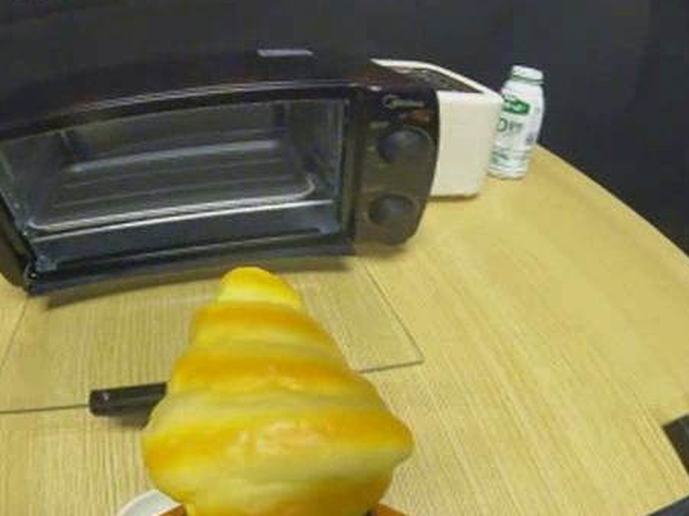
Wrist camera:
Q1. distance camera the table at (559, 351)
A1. Estimated at 14.8 inches.

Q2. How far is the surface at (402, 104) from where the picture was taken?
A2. Its depth is about 13.6 inches.

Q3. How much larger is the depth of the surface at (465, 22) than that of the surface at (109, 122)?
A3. About 21.4 inches.

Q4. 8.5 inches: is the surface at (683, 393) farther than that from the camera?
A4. yes

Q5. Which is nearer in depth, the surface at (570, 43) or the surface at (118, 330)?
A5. Should be the surface at (118, 330).

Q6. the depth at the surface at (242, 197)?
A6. I'd say 16.0 inches.

